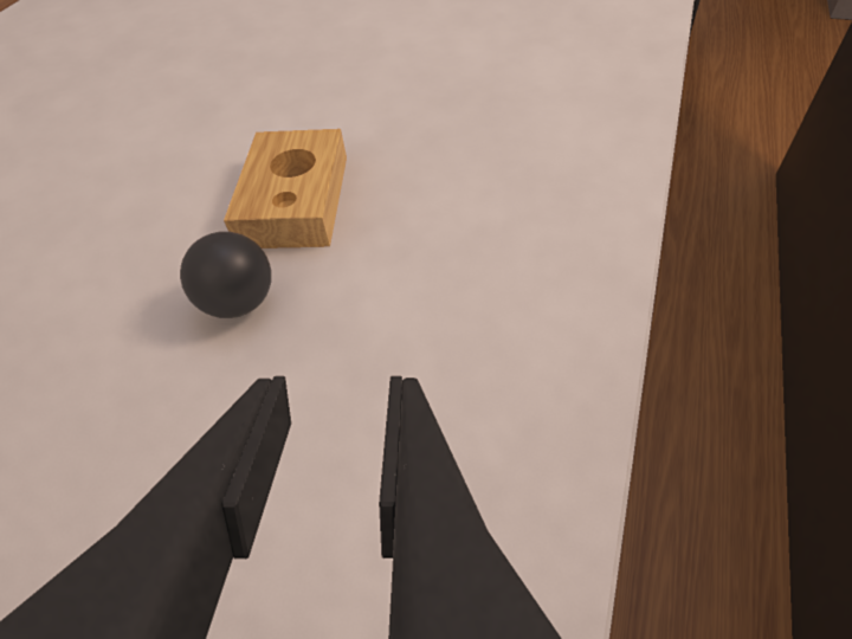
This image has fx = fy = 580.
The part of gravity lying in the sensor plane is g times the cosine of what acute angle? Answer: Roughly 52 degrees.
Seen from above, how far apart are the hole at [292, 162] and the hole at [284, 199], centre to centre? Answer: Roughly 0.03 metres.
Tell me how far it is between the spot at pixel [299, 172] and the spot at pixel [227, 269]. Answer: Roughly 0.12 metres.
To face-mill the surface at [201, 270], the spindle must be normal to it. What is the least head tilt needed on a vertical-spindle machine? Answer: Roughly 37 degrees.
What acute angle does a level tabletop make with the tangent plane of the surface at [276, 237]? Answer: Roughly 90 degrees.
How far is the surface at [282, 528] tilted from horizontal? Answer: Roughly 0 degrees.
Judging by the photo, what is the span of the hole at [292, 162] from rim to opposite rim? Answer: Roughly 0.03 metres.
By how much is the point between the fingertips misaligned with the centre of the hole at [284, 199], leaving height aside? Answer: Roughly 0.20 metres.
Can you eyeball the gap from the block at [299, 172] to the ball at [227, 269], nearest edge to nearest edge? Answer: Roughly 0.02 metres.
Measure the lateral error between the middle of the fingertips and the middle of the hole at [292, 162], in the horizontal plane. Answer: Roughly 0.23 metres.
